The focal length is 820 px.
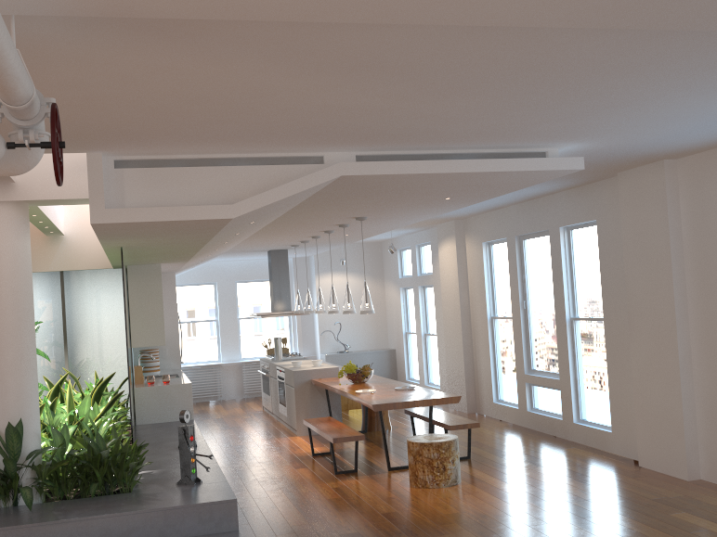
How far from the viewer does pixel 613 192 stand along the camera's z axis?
797cm

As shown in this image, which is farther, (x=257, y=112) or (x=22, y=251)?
(x=22, y=251)

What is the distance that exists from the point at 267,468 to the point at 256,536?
8.06ft

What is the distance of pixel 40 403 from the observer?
788 cm

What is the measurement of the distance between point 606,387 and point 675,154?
2.69 meters

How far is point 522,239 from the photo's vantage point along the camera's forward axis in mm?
9988

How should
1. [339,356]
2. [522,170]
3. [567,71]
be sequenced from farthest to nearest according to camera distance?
[339,356], [522,170], [567,71]

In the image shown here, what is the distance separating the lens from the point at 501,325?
10.7 metres

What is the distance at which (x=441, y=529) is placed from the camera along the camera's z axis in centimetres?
594

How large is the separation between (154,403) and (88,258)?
2.02 metres

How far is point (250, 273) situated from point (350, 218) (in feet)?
23.2

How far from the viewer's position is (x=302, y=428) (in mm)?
10420

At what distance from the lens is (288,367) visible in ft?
36.0

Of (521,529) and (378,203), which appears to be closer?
(521,529)

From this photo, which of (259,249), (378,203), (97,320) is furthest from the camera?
(259,249)

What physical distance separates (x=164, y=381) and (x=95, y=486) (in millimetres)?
4033

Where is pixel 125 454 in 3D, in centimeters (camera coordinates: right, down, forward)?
(-171, 138, 603)

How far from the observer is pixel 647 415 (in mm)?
7404

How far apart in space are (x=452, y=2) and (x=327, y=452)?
710cm

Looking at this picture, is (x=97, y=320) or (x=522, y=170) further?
(x=97, y=320)

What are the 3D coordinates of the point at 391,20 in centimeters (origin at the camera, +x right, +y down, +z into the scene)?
(11, -83, 276)

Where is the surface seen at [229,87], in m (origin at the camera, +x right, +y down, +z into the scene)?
(-0.59, -0.83, 3.77)

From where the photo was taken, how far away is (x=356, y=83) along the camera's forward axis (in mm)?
3854
